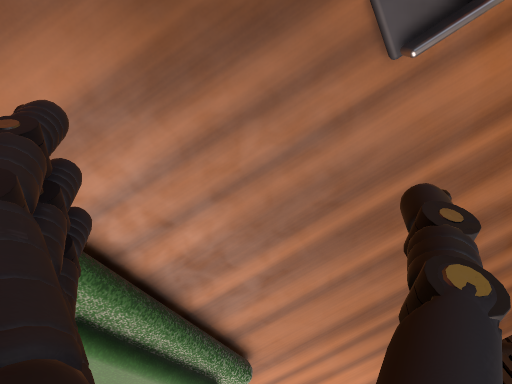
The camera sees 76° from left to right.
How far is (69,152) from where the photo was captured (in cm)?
22.4

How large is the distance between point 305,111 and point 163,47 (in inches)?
4.11

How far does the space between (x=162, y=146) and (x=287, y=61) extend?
104 mm

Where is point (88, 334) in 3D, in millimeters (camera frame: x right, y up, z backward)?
(-132, -113, -260)

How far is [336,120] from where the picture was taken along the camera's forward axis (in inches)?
9.74

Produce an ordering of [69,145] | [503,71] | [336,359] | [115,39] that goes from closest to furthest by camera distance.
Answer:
[115,39], [69,145], [503,71], [336,359]

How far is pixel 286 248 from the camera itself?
30.4cm

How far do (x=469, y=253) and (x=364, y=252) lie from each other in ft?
0.769

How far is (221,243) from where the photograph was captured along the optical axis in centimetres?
28.8

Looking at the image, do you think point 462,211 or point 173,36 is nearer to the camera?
point 462,211

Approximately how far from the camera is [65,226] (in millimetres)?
105

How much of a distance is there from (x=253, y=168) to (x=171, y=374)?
7.99 inches

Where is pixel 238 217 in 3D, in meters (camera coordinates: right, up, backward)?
(-0.015, -0.021, -0.277)

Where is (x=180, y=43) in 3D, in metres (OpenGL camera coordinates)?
(-0.046, 0.091, -0.202)

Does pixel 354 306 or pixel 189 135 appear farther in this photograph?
pixel 354 306

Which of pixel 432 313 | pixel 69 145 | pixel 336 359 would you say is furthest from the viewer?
pixel 336 359

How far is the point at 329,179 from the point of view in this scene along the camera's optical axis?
27.4cm

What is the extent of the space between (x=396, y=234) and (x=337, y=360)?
200 mm

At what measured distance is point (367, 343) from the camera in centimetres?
40.9

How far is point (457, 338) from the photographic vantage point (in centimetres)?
7.1

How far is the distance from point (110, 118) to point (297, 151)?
13.5 centimetres

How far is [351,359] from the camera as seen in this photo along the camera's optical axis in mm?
422

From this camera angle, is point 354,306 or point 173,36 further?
point 354,306
